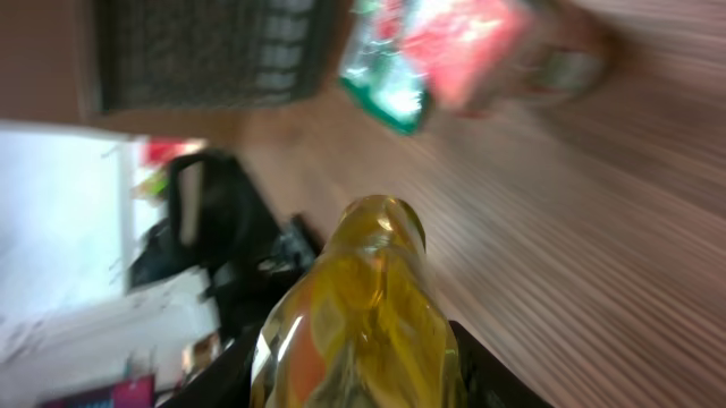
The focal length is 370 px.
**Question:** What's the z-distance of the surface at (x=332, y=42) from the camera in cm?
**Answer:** 50.5 centimeters.

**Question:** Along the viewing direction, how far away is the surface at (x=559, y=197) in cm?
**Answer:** 24.8 centimeters.

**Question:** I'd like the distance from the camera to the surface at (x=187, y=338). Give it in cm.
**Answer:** 37.5 centimeters.

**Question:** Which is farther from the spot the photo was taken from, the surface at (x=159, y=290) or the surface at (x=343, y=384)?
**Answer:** The surface at (x=159, y=290).

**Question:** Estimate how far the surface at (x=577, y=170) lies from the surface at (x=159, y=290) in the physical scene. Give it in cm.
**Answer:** 40.5 centimeters.

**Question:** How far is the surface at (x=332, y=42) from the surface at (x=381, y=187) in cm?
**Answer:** 23.1 centimeters.

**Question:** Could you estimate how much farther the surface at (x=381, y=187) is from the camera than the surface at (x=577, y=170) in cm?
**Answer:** 17.9 centimeters.

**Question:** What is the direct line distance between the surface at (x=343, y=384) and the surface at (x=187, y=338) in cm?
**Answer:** 37.3 centimeters.

